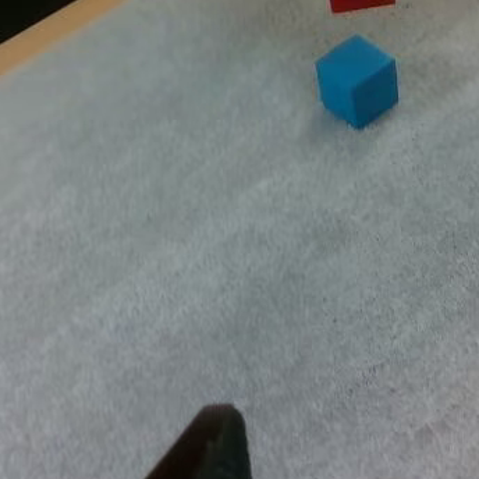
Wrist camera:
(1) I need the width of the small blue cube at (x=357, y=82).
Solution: 58 mm
